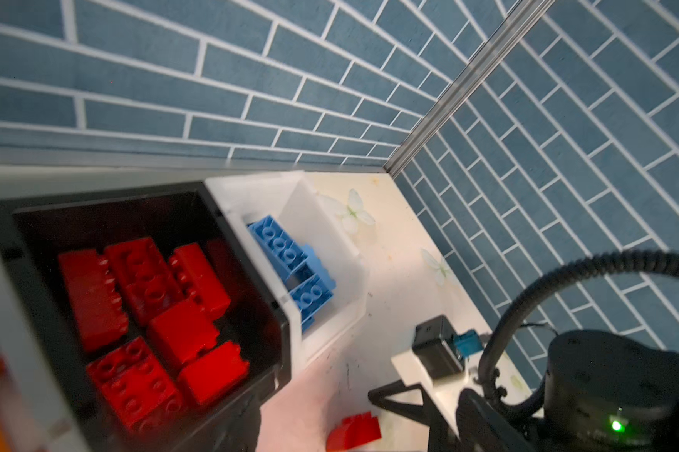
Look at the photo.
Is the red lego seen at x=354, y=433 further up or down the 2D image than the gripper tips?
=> In the 2D image, the red lego seen at x=354, y=433 appears further down.
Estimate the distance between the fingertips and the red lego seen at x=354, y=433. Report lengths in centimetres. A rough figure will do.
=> It measures 19 centimetres.
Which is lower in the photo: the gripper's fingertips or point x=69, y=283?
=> The gripper's fingertips are lower in the photo.
